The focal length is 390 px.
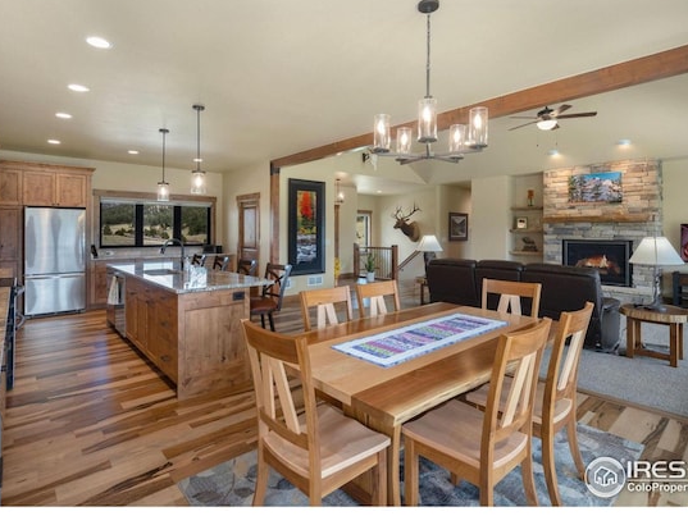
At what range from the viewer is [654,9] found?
230cm

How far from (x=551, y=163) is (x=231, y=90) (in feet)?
21.9

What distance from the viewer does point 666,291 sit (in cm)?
713

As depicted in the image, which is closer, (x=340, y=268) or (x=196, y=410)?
(x=196, y=410)

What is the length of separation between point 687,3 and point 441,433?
2.75 m

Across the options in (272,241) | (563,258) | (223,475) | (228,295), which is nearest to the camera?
(223,475)

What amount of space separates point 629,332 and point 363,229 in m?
9.42

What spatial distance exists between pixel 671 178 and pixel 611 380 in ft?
18.3

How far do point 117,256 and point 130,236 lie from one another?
1.50 ft

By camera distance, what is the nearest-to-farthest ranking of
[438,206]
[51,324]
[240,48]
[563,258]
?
[240,48], [51,324], [563,258], [438,206]

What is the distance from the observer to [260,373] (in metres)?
1.64

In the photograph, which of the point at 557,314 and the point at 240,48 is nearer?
the point at 240,48

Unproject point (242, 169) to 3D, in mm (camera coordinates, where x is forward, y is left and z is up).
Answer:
(7514, 1990, 1734)

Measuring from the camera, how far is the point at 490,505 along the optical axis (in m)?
1.51

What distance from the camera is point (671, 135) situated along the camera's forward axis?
623 cm

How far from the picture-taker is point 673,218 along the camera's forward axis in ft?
23.3

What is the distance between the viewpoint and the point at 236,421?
8.94 feet

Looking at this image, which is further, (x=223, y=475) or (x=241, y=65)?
(x=241, y=65)

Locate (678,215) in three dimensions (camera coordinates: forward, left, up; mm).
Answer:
(7048, -5879, 754)

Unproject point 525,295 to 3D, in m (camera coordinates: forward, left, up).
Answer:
(2.92, -1.33, -0.27)

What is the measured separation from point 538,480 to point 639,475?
1.82ft

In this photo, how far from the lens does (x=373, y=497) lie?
1827 mm

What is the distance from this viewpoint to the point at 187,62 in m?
2.89
